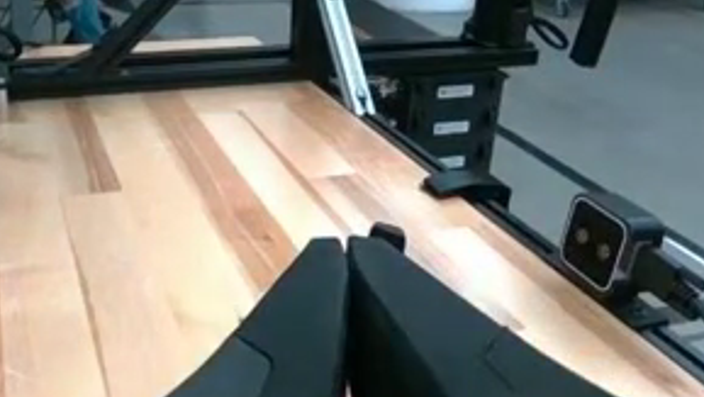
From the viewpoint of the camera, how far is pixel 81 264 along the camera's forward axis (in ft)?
1.531

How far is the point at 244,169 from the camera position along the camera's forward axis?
0.610m

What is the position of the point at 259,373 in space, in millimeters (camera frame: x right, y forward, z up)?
(-8, 67, -15)

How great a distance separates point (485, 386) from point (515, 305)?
1.381 feet

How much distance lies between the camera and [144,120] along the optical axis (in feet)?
2.250

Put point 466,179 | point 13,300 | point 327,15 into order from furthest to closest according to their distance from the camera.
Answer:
point 327,15 > point 466,179 > point 13,300

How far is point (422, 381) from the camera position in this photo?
0.231 feet

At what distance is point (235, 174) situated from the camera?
599 mm

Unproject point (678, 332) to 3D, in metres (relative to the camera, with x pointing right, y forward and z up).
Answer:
(0.184, 0.473, -0.075)

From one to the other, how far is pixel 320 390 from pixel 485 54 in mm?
892

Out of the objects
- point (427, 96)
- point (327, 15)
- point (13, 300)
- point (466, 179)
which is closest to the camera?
point (13, 300)

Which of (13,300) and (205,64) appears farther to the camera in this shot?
(205,64)

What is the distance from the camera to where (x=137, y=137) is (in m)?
0.649

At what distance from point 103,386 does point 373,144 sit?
364 millimetres

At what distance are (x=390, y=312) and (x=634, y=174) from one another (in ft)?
9.560

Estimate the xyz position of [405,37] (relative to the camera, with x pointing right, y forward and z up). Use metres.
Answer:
(0.061, 0.923, 0.189)

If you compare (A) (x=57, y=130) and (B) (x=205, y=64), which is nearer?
(A) (x=57, y=130)

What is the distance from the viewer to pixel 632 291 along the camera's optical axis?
466mm

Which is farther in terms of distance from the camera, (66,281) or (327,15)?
(327,15)

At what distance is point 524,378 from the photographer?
6.7cm

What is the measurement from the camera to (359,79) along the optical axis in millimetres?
762

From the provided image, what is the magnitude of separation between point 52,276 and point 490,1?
64.7 cm

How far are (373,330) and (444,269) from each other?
16.66 inches
